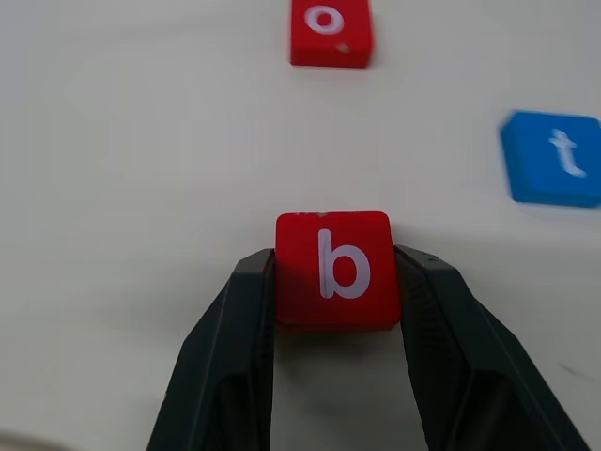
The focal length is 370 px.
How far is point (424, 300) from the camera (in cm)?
7.4
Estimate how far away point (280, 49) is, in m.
0.146
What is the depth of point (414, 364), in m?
0.081
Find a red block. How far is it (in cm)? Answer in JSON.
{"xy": [336, 284], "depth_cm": 9.1}
